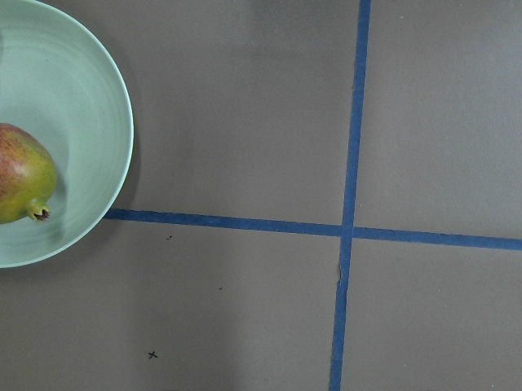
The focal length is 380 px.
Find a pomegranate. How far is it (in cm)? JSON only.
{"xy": [20, 176], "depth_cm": 28.2}
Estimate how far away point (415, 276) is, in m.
0.342
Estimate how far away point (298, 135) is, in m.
0.343
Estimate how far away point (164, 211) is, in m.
0.342
